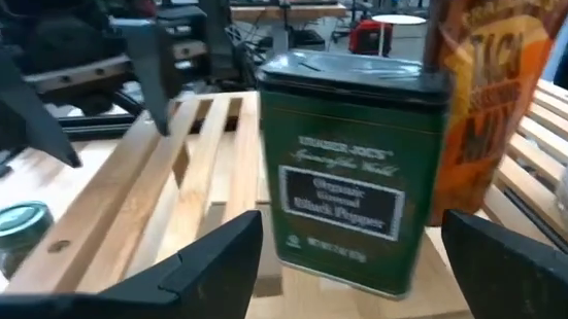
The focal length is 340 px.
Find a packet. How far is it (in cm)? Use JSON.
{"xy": [493, 23], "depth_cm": 12.0}
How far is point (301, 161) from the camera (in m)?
0.112
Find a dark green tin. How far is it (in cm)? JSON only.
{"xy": [356, 108], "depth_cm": 9.5}
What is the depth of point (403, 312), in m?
0.123
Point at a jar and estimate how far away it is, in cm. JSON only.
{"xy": [24, 221], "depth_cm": 25.8}
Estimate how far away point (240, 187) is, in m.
0.180
